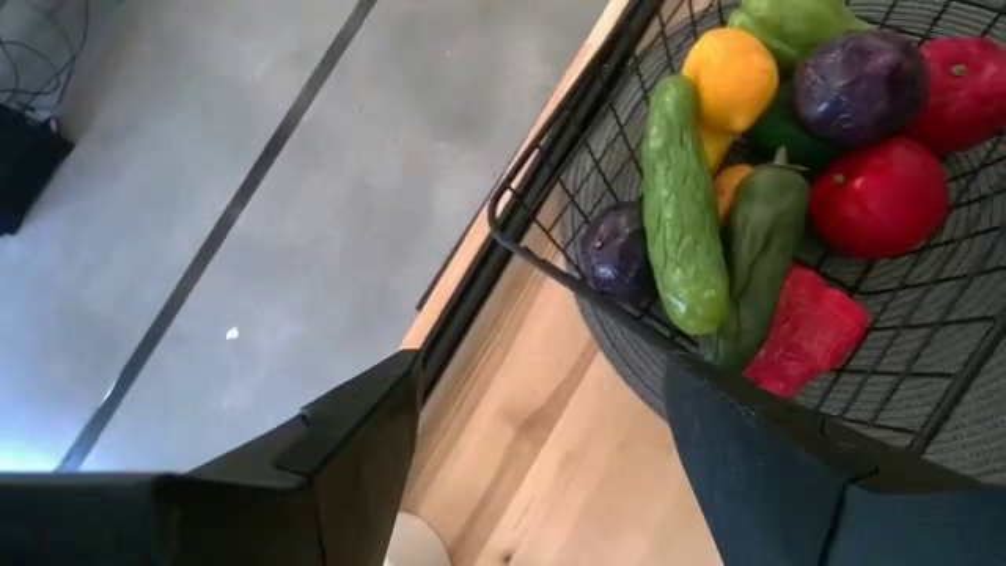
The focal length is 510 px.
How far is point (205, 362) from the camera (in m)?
1.502
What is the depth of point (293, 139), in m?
1.616
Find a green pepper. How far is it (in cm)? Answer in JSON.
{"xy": [794, 36], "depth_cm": 31.4}
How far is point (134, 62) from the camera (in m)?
1.958
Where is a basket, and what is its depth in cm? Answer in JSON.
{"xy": [917, 387], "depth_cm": 30.0}
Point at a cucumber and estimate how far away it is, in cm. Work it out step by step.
Location: (679, 197)
Opposite edges: (643, 211), (715, 201)
Size in the image = sqrt((715 - 643)**2 + (211 - 201)**2) = 73 px
Actual size ~ 3.9 cm
Depth = focal length * actual size / size in the image = 510 * 3.9 / 73 = 27.2 cm
